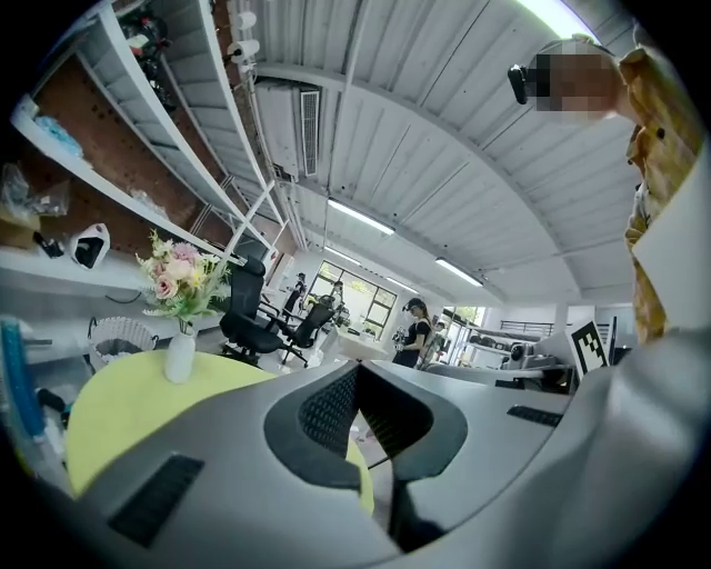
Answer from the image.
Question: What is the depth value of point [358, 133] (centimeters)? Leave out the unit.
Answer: 172.3

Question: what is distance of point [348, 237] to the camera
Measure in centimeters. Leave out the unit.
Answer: 479.3

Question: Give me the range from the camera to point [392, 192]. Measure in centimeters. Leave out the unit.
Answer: 252.5

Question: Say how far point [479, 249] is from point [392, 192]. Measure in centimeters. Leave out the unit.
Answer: 200.1

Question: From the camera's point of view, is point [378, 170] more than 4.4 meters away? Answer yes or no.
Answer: No

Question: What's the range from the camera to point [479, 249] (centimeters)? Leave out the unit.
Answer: 282.7

